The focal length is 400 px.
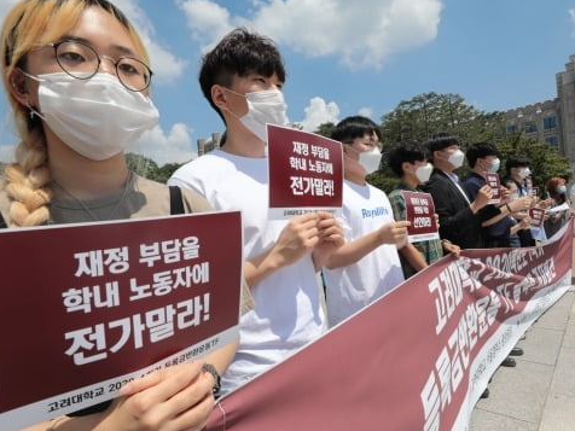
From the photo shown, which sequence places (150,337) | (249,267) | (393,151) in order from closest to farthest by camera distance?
1. (150,337)
2. (249,267)
3. (393,151)

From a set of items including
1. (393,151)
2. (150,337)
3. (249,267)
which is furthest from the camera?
(393,151)

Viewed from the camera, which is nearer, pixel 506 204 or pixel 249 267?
pixel 249 267

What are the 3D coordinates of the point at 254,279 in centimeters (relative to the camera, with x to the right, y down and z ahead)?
(-11, 22, 138)

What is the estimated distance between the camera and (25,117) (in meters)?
1.04

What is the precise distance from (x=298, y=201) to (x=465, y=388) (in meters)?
1.60

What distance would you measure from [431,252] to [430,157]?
53.7 inches

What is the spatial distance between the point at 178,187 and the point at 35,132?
1.23ft

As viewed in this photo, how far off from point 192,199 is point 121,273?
0.50 meters

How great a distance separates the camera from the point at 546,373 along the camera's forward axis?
320cm

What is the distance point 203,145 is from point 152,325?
22341 millimetres

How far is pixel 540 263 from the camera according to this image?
4.39m

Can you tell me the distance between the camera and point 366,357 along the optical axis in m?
1.43

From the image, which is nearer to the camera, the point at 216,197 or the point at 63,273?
the point at 63,273

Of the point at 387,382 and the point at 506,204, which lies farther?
the point at 506,204

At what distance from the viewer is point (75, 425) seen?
0.70 meters

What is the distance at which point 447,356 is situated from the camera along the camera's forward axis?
203cm

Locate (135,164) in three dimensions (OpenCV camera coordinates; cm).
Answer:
(-51, -17, 136)

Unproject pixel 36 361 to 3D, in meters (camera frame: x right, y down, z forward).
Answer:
(-0.38, 0.22, 0.61)

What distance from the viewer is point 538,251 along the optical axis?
432 cm

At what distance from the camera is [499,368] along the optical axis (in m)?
3.31

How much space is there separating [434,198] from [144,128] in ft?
9.11

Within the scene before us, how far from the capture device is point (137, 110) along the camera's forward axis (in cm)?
105
